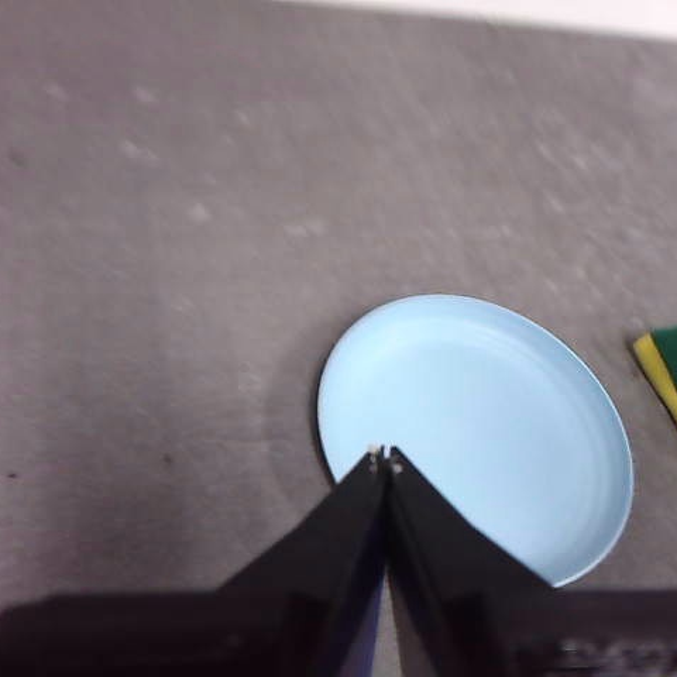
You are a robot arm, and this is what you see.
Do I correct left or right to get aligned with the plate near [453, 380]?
right

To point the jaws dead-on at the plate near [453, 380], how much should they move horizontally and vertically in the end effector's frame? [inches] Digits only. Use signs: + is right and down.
1.8, 4.2

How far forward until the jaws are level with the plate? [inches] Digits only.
11.1

